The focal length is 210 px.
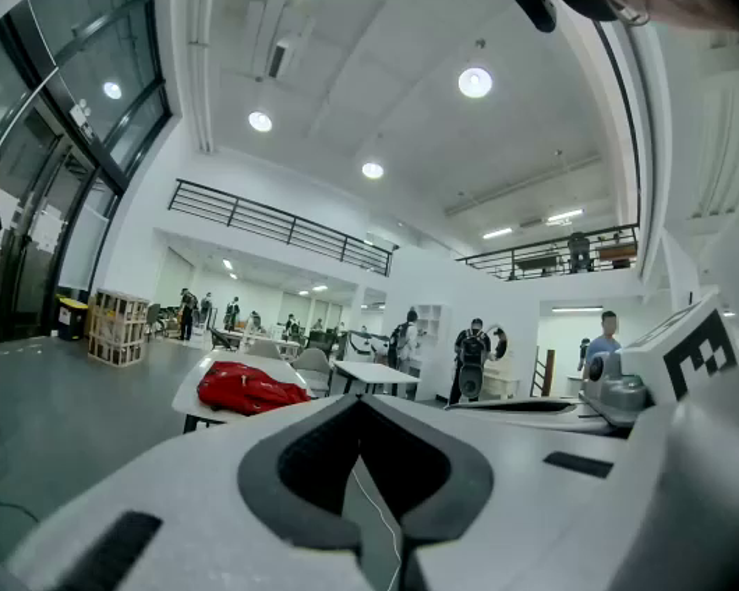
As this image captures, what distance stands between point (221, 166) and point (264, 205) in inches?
63.42

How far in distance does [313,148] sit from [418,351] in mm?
5894

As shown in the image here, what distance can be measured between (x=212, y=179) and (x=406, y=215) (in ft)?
18.89

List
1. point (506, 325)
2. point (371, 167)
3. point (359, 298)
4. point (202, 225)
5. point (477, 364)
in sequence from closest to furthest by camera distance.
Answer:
1. point (477, 364)
2. point (506, 325)
3. point (202, 225)
4. point (371, 167)
5. point (359, 298)

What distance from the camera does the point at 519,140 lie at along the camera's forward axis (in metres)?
3.85

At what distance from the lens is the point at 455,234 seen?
7.83 m

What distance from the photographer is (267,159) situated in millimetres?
4510

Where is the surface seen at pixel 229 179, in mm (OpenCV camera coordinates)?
(-3435, -2906, 4167)

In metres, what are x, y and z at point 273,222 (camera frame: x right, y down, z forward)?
(-2.361, -1.832, 4.758)

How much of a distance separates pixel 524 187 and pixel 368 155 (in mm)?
4678

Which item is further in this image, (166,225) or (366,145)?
(366,145)

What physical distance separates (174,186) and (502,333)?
734.6cm

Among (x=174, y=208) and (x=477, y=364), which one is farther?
(x=174, y=208)

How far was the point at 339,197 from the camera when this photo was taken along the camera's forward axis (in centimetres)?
581.1

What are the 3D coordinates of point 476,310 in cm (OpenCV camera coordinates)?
(196.7, 27.1, 368.2)

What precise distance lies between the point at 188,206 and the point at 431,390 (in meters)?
6.67

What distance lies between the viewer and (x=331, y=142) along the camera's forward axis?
489.7cm

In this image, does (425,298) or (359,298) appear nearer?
(425,298)

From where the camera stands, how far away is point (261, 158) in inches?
174.86

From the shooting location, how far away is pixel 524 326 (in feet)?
9.62

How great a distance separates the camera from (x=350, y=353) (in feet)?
14.92

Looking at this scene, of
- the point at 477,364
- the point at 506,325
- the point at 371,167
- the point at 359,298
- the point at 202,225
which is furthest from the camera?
the point at 359,298

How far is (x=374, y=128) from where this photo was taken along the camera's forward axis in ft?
14.33
